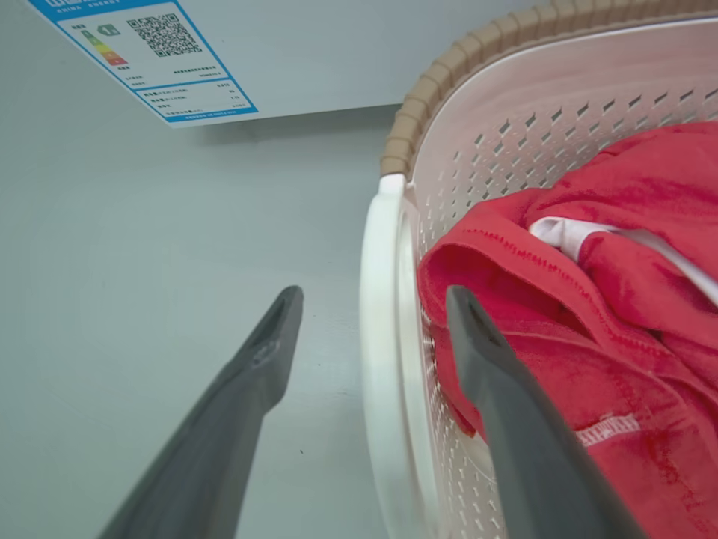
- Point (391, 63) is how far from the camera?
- 221 mm.
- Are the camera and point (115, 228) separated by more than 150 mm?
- Yes.
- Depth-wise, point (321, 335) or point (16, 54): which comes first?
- Point (321, 335).
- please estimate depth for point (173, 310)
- 290 mm.
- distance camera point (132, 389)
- 281 mm.
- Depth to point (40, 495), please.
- 273 mm.
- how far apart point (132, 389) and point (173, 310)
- 68 mm.
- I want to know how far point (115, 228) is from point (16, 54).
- 220 mm.
